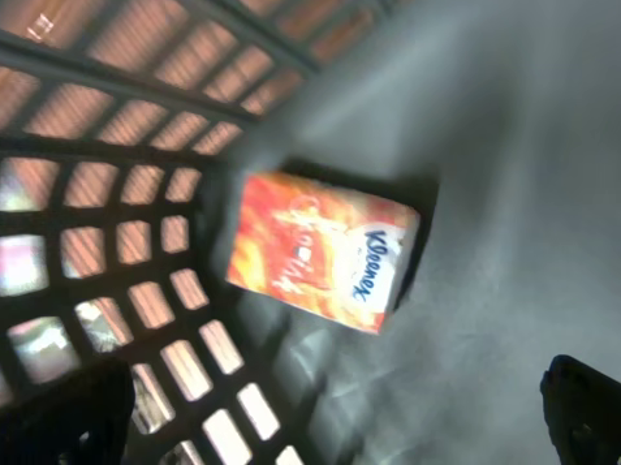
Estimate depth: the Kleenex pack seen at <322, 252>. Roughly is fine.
7 in
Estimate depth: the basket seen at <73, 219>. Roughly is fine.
6 in
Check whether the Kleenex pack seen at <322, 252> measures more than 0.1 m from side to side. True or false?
false
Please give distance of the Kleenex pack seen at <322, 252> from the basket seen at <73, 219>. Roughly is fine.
4 in
